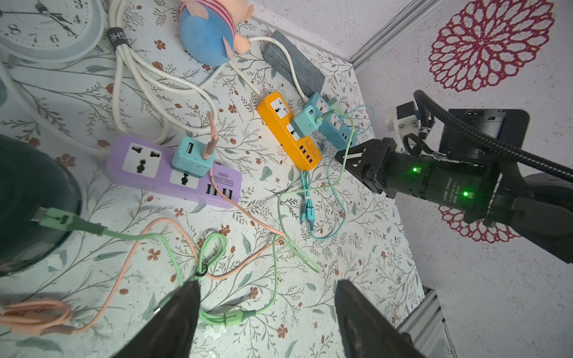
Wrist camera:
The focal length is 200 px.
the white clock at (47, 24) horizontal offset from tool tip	left 0.217 metres
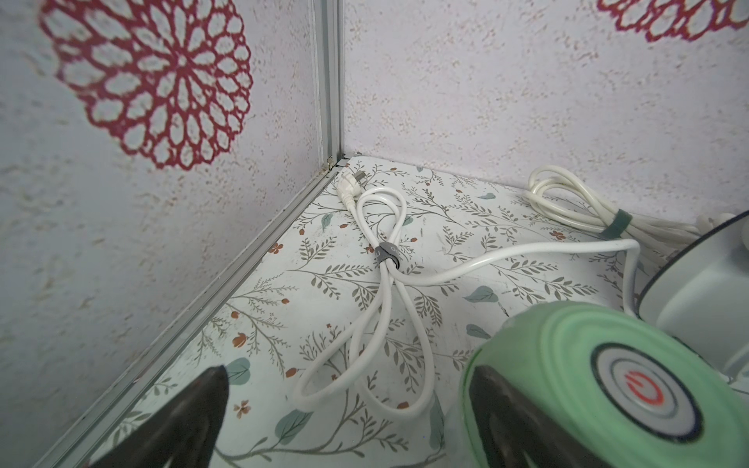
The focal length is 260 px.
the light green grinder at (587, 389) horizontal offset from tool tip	right 0.071 metres
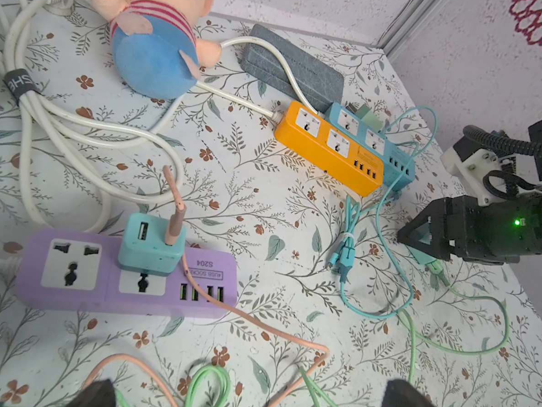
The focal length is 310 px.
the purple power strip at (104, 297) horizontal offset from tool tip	left 0.105 metres
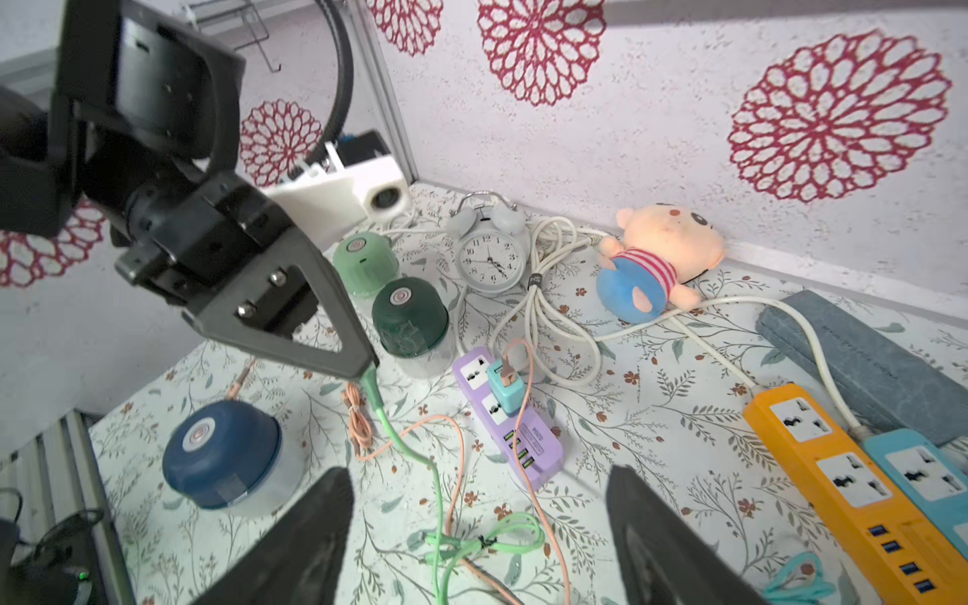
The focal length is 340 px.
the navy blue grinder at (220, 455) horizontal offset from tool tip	left 0.239 metres
